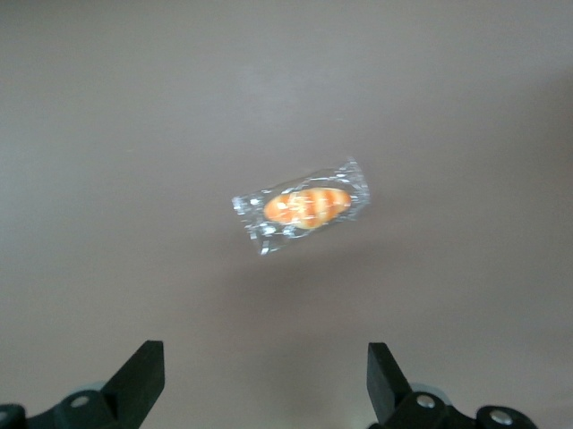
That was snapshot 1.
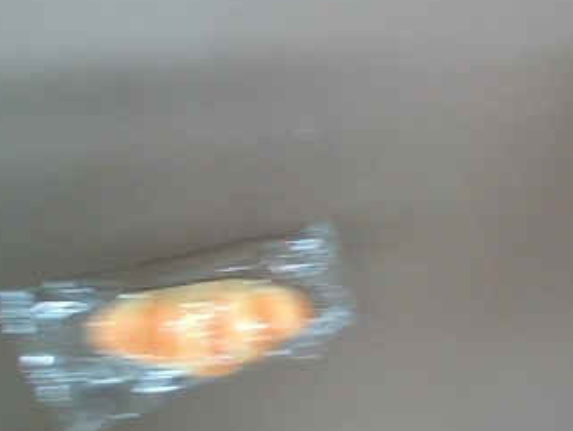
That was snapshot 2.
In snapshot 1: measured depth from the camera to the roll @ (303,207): 534 millimetres
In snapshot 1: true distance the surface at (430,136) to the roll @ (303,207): 222 millimetres
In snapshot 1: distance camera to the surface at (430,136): 527 millimetres
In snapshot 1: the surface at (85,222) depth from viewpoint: 547 millimetres
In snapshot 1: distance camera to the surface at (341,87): 512 millimetres
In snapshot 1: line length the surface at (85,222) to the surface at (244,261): 258 millimetres
